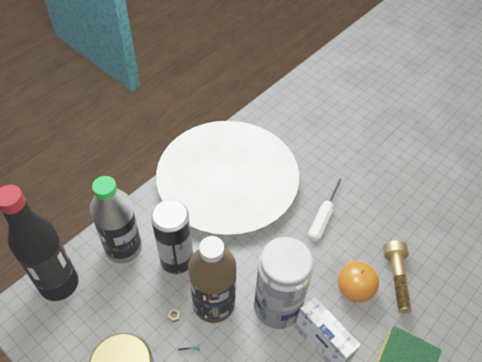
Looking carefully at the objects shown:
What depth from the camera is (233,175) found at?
0.911 metres

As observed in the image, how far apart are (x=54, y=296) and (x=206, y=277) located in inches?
10.08

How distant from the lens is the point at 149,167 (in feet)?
5.575

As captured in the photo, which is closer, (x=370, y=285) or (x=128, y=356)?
(x=128, y=356)

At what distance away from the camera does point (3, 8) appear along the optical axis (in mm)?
2204

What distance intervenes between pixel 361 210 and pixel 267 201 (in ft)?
0.534

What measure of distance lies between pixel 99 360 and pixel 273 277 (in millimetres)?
262

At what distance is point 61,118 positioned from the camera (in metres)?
1.825

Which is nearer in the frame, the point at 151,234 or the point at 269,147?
the point at 151,234

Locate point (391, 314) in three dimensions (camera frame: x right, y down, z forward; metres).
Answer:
(0.225, 0.199, 0.766)

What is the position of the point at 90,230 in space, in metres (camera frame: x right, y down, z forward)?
(-0.247, 0.081, 0.840)

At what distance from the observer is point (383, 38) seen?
116.4 centimetres

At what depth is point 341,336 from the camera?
66.6 cm

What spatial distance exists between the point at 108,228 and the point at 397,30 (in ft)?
2.718

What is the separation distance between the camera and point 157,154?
1.735 m

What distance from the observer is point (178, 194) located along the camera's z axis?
34.41 inches

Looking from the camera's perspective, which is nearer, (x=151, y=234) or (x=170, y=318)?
(x=170, y=318)

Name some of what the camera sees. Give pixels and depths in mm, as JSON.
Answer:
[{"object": "screwdriver", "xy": [321, 218], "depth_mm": 842}, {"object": "plate", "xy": [229, 176], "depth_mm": 909}]
